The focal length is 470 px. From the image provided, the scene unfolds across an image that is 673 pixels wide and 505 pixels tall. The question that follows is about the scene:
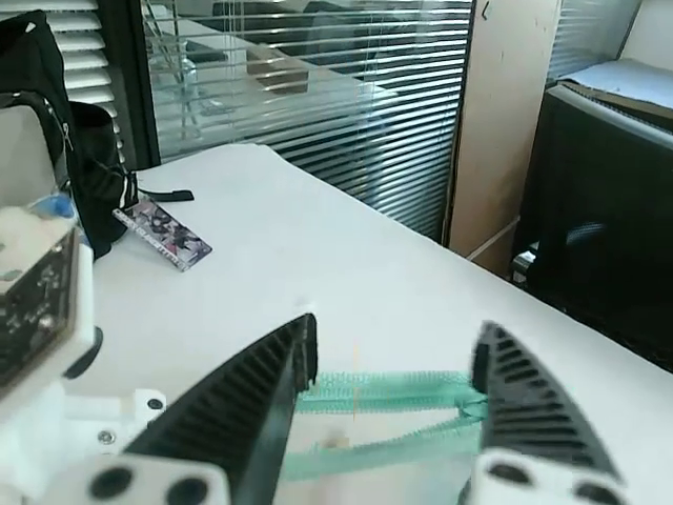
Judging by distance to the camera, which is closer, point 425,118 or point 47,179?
point 47,179

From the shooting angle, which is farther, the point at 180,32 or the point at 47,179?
the point at 180,32

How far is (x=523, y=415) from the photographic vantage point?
0.093 meters

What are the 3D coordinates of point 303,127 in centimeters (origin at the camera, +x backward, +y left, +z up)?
(-88.8, 8.2, 23.4)

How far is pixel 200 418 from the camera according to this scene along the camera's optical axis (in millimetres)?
92

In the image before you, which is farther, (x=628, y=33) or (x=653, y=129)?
(x=628, y=33)

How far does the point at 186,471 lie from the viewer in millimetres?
74

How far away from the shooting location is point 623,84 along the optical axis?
131.6cm

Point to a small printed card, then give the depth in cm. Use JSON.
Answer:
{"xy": [164, 235], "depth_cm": 51.9}

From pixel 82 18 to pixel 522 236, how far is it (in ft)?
4.064

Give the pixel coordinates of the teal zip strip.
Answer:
(389, 391)

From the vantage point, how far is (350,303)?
480mm

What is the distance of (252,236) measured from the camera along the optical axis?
22.30 inches

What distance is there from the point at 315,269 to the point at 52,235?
0.256m

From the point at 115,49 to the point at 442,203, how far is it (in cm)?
82.0

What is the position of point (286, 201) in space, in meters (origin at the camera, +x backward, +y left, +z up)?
(-0.640, 0.082, 0.069)

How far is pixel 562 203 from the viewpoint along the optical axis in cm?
60.4

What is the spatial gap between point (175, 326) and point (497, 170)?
3.218ft

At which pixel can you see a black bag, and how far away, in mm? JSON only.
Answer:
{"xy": [62, 138], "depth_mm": 421}

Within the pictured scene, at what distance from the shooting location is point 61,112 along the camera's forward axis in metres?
0.422
